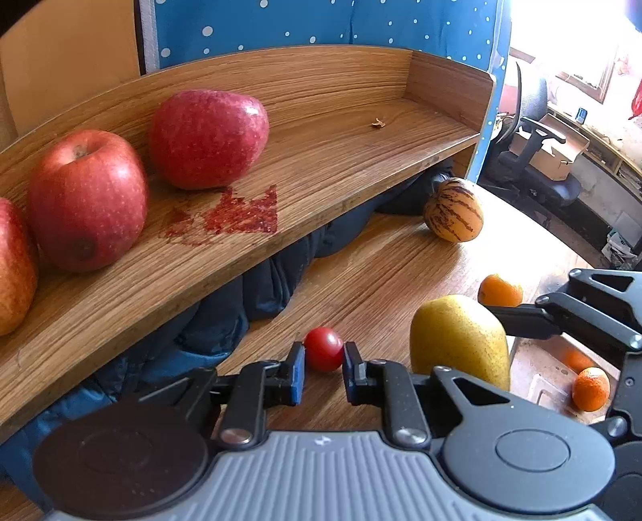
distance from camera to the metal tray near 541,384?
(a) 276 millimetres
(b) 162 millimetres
b
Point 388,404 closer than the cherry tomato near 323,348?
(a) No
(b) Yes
b
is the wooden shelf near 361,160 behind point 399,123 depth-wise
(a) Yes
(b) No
b
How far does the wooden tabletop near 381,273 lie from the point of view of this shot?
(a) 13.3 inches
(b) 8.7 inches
b
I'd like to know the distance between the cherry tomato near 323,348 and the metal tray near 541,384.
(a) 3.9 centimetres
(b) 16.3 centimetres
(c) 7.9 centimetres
b
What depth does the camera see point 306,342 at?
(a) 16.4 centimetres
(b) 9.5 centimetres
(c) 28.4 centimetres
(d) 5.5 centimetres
a
